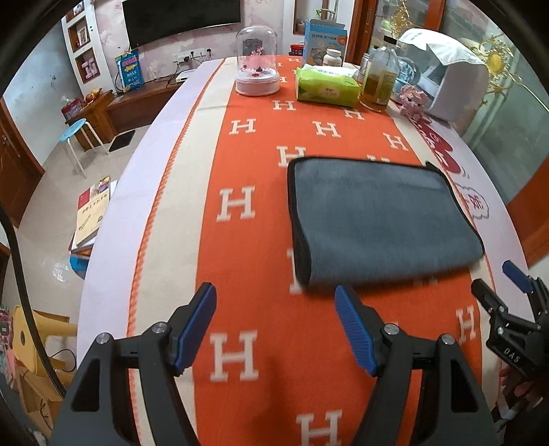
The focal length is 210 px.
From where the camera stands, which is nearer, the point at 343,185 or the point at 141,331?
the point at 141,331

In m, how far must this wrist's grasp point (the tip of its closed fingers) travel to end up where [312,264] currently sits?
0.063

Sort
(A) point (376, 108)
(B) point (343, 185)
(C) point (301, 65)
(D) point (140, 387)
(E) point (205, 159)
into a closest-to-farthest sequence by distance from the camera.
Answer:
(D) point (140, 387) < (B) point (343, 185) < (E) point (205, 159) < (A) point (376, 108) < (C) point (301, 65)

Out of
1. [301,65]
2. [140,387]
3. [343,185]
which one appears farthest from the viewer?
[301,65]

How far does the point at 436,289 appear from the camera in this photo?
20.2 cm

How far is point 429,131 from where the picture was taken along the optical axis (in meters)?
0.398

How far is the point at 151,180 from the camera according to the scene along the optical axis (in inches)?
10.87

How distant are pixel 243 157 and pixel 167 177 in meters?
0.117

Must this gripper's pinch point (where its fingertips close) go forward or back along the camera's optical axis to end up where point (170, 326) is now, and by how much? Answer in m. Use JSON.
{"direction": "back", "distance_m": 0.057}

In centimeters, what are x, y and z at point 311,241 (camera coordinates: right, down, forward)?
(3.6, 0.9, 19.7)

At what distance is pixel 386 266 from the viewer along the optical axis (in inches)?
7.51

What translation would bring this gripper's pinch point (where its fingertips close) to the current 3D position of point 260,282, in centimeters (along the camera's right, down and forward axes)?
(-1.3, 1.5, 7.8)

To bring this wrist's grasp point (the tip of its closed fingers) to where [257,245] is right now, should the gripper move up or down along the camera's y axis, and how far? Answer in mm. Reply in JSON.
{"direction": "up", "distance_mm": 21}

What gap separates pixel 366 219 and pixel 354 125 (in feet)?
0.782

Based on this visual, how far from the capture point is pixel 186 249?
223mm

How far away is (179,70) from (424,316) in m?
2.401

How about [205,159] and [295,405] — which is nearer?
[295,405]

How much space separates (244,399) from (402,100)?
0.673m

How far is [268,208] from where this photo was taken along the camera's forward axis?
0.831ft

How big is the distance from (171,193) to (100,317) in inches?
7.55

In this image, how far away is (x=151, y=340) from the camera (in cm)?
6.3

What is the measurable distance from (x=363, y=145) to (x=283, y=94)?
23.2cm

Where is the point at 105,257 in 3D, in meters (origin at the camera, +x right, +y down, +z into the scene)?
(-0.220, 0.033, 0.213)

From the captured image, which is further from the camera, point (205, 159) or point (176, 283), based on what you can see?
point (205, 159)

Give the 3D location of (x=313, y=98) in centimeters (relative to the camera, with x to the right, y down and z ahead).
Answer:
(8.7, -29.1, 38.7)

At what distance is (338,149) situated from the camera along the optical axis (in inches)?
12.40

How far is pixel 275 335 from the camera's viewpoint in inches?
7.18
